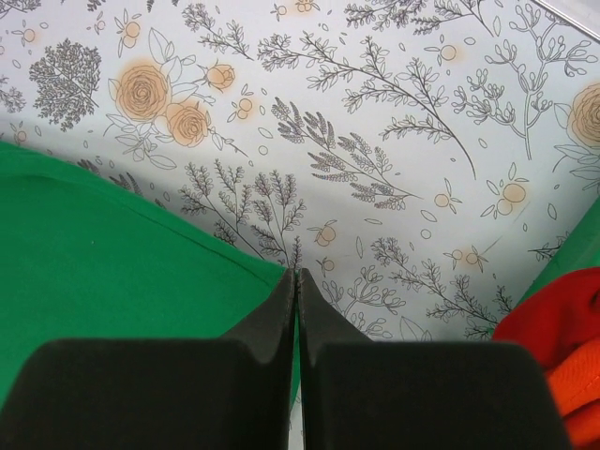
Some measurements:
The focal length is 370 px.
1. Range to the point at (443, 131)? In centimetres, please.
I'd estimate 22.5 centimetres.
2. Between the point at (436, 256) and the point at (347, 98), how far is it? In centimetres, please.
It comes to 11.4 centimetres.
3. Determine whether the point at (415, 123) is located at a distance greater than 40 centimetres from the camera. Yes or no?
No.
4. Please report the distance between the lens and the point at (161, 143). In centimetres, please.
Around 25.2 centimetres.
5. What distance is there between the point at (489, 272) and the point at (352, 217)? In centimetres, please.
About 9.1 centimetres apart.
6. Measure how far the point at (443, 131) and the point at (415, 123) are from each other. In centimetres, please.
Approximately 1.8 centimetres.
